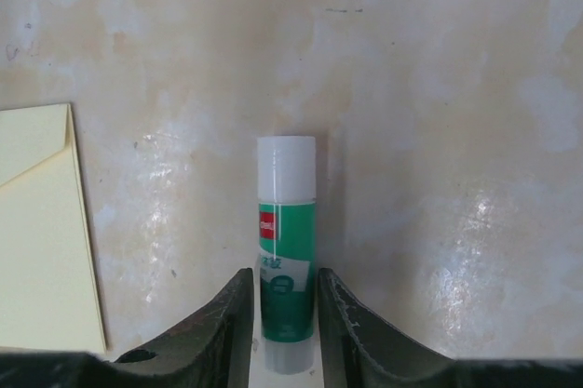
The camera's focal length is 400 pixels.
the envelope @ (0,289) camera depth:
19.0 centimeters
the envelope left-right relation to gripper:
Left
the green-and-white glue stick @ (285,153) depth along approach from the jaw tips:
2.3 centimeters
